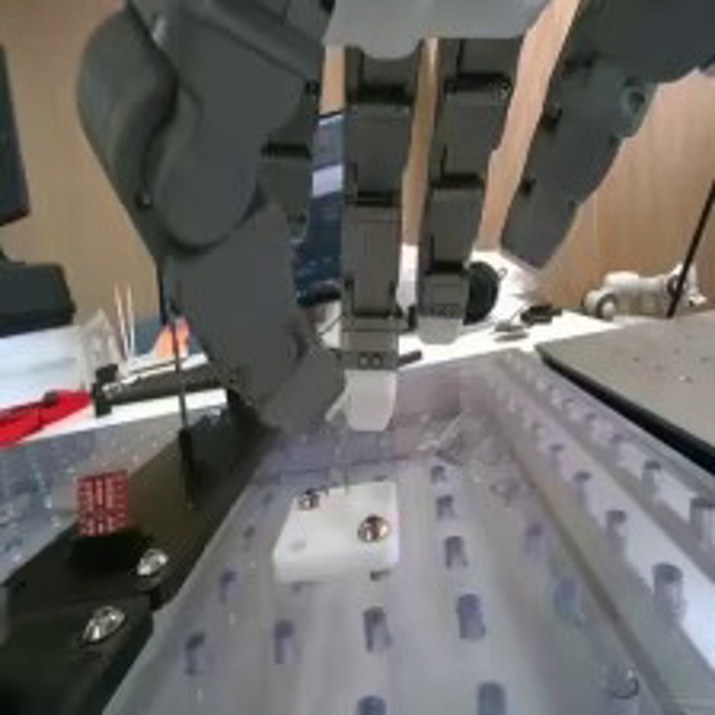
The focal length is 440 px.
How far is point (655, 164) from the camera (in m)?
2.423
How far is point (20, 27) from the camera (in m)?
2.596
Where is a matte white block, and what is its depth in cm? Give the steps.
Pixel: (327, 553)
Opposite edges: (279, 538), (396, 520)
Size in the image = sqrt((396 - 279)^2 + (538 - 520)^2) = 118 px
Physical size ≈ 3.8 cm
Depth = focal length * physical size / size in the image = 440 * 3.8 / 118 = 14.2 cm
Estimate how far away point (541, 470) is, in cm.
16.7
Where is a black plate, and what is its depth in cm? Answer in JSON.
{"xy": [55, 639], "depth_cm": 11.6}
